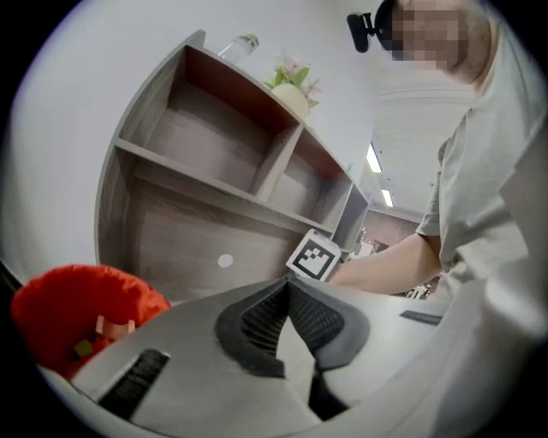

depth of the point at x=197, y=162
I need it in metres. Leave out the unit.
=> 0.279
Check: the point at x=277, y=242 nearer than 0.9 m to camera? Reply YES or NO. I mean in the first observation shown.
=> YES.
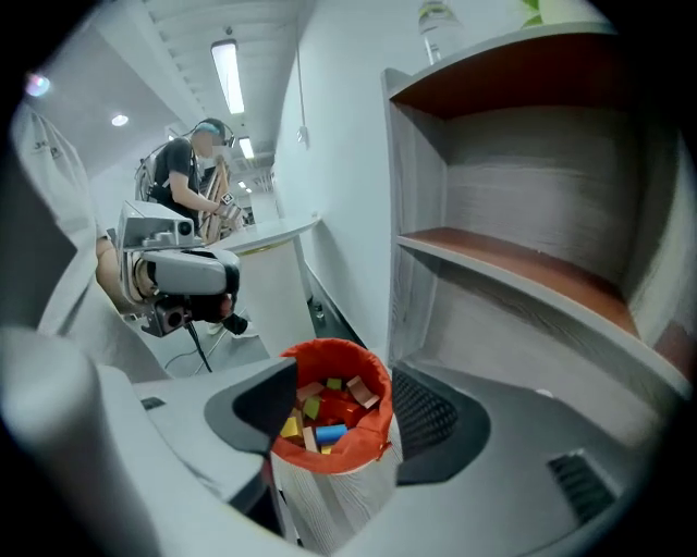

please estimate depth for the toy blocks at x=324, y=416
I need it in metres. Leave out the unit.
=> 0.235
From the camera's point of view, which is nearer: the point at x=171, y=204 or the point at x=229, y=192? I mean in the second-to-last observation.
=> point at x=229, y=192
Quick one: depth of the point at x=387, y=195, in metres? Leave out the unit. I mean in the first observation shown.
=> 2.986
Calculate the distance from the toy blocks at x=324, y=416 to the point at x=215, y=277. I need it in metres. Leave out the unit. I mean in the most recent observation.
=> 0.282
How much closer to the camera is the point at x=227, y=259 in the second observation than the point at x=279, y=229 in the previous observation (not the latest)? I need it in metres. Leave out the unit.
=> 0.362
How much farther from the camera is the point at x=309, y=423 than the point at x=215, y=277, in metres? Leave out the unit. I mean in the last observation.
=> 0.118
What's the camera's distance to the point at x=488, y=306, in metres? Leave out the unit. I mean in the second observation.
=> 0.241
